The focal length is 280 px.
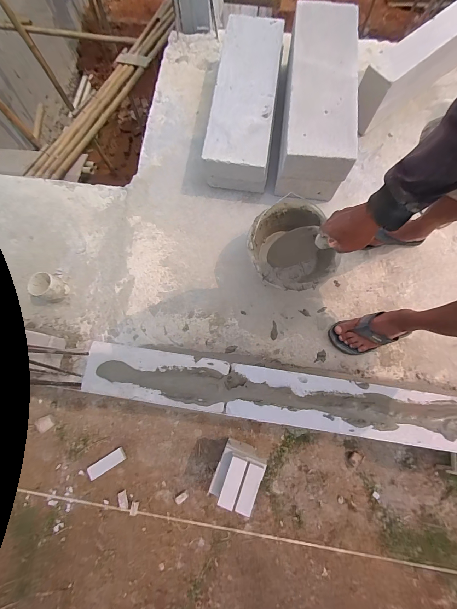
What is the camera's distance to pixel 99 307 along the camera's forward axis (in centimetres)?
88.6

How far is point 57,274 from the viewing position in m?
0.931

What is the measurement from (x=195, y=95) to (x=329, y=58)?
486 mm

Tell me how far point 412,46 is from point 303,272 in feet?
2.651

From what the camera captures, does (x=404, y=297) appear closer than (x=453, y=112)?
No

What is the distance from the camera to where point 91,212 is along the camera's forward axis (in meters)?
0.989

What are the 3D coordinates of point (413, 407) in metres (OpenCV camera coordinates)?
(0.349, 0.194, 0.521)

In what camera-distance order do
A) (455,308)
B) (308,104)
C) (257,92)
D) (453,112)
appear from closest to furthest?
(453,112) → (455,308) → (308,104) → (257,92)

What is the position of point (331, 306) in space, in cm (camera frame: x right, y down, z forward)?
(32.6, 0.6, 87.6)

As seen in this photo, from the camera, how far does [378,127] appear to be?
1.002 m

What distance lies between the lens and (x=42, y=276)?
0.860m

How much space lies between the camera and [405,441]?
0.506 metres

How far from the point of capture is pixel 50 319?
897 millimetres

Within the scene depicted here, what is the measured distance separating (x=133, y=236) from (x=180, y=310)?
0.303 metres

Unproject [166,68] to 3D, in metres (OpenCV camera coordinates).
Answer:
(-0.246, -0.935, 1.093)

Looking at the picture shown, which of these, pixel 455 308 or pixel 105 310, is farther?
pixel 105 310

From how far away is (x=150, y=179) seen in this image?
975 millimetres

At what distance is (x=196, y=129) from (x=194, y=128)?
1.1 cm

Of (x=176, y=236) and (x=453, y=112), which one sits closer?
(x=453, y=112)

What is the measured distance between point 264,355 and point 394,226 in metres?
0.523

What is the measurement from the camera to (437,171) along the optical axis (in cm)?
33.7

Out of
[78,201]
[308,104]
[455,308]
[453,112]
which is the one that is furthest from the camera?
[78,201]

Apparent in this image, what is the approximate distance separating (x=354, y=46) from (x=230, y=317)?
2.978 ft
